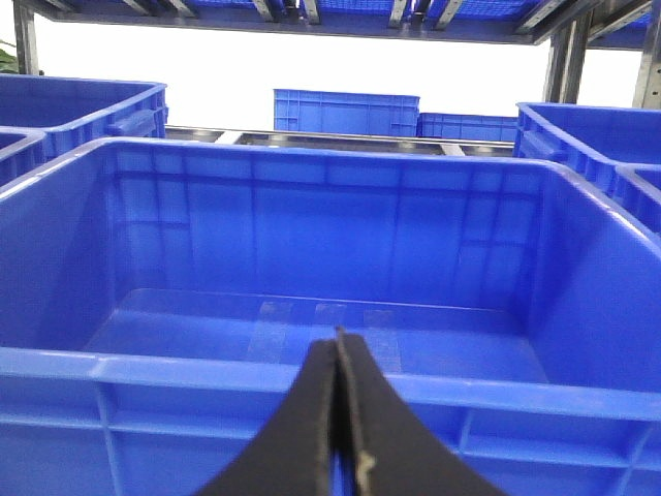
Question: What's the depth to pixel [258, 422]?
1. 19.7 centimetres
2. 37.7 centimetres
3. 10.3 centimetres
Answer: 1

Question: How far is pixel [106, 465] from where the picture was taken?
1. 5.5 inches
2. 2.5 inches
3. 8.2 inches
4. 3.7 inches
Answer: 3

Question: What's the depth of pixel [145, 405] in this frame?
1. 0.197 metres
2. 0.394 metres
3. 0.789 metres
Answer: 1

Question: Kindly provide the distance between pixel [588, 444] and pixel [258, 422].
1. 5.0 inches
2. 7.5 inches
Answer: 1

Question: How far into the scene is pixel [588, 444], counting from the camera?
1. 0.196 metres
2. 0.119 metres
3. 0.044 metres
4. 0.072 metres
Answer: 1

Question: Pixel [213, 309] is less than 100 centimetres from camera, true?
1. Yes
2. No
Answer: 1

